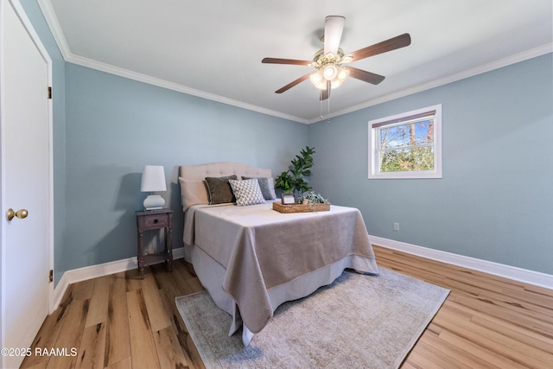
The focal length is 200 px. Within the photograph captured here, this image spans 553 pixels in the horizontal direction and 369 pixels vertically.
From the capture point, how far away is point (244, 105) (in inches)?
142

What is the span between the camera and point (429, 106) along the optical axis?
2.90 meters

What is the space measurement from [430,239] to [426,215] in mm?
343

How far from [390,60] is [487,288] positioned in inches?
105

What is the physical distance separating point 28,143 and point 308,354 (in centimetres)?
227

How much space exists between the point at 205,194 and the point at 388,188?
115 inches

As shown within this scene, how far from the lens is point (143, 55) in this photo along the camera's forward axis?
2232 millimetres

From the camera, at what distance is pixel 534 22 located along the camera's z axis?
5.81 ft

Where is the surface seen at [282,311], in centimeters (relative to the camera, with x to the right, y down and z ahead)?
(5, 108, 171)

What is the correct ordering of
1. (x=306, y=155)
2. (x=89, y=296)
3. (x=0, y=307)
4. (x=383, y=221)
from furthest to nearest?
1. (x=306, y=155)
2. (x=383, y=221)
3. (x=89, y=296)
4. (x=0, y=307)

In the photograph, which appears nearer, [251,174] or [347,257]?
[347,257]

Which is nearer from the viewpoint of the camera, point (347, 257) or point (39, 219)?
point (39, 219)

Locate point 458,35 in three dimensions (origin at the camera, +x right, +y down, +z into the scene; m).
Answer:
(1.74, -1.42, 1.92)

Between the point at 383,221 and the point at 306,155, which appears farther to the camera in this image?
the point at 306,155

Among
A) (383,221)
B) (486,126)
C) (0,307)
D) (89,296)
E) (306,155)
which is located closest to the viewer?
(0,307)

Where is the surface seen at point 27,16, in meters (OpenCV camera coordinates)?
(-1.61, -1.08, 1.30)

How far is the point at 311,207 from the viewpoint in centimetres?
212

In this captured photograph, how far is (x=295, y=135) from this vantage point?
4.50 meters

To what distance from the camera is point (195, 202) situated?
8.91 feet

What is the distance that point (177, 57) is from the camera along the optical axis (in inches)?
89.4

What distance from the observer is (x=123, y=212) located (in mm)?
2500

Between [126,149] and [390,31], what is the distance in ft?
10.4

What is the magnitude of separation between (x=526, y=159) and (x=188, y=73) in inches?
160
